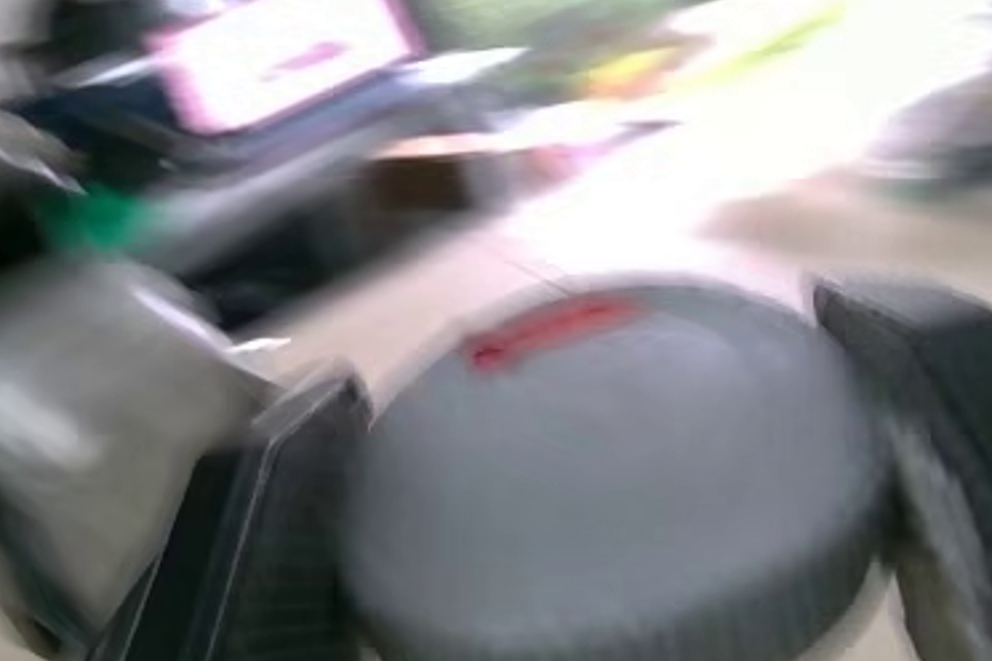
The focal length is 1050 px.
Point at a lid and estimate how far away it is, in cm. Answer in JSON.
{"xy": [617, 489], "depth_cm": 8.3}
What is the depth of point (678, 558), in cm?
7.6
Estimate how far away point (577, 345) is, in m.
0.101
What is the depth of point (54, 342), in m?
0.238
